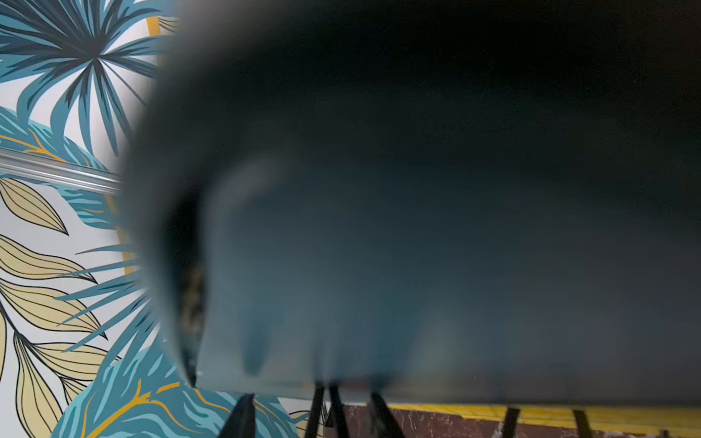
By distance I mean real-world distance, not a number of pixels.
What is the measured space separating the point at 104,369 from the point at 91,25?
0.515 meters

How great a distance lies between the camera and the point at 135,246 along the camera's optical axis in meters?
0.056

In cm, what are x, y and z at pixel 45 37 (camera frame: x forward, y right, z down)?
(41.0, -42.5, -23.7)

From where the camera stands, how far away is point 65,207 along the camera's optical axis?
609 mm

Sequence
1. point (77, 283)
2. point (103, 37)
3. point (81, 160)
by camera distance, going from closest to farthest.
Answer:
point (103, 37) < point (77, 283) < point (81, 160)

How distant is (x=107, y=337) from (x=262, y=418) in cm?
31.9

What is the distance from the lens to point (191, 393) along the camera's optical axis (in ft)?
1.901

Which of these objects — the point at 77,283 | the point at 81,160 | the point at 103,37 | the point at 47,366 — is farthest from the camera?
the point at 81,160

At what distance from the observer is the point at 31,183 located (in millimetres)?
597

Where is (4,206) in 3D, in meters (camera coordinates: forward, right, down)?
(0.561, -0.672, -0.022)

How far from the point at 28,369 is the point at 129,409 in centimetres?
17.7

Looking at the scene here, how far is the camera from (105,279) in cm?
59.0

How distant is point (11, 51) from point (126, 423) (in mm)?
574

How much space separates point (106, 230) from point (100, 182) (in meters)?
0.097

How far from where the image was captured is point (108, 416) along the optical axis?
0.512 m

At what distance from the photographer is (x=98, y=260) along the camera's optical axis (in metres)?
0.597

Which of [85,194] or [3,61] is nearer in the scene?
[3,61]

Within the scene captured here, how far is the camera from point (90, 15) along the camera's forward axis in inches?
15.42

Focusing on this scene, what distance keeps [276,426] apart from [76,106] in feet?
2.105

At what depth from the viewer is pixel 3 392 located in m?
0.463

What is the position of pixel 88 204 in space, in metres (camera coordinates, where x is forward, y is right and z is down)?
(0.629, -0.549, -0.028)

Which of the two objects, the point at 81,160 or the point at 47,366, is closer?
the point at 47,366

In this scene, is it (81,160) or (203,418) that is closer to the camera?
(203,418)
